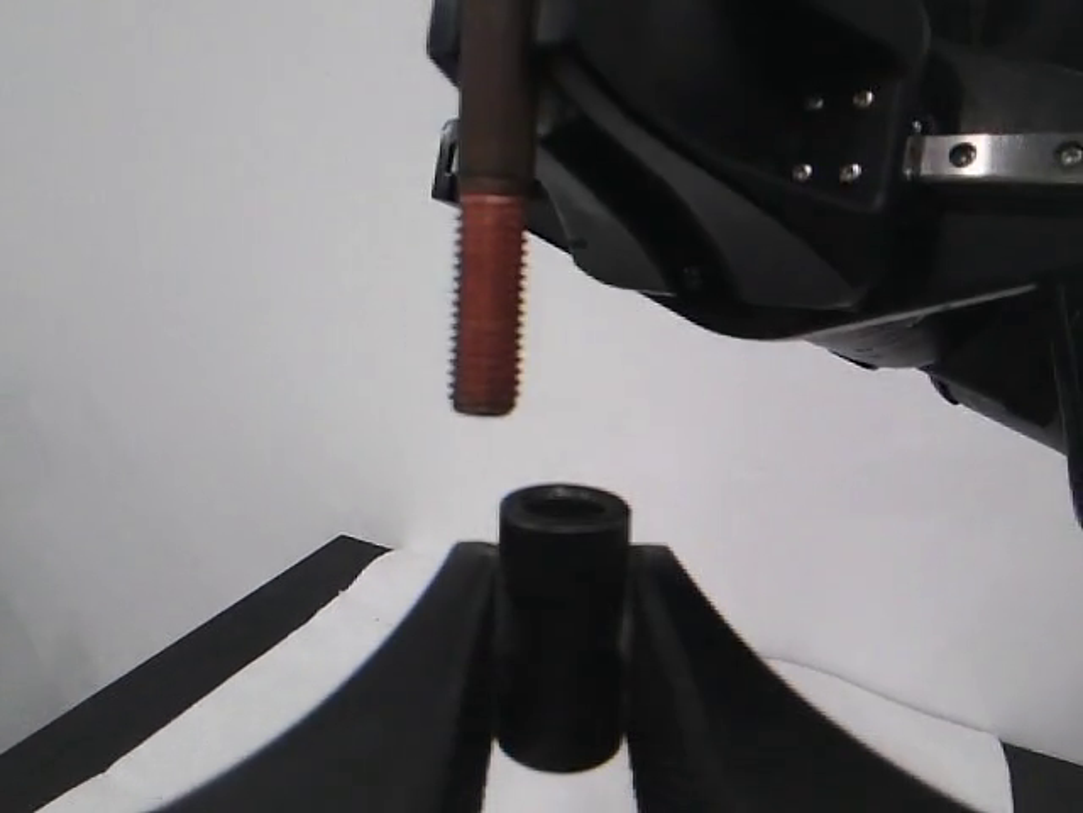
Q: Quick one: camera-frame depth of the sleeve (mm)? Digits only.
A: 101
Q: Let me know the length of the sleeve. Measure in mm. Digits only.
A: 34
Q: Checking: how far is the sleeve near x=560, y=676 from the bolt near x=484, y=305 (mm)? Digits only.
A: 45
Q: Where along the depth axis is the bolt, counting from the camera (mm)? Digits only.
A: 93
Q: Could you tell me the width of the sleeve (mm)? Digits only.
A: 15
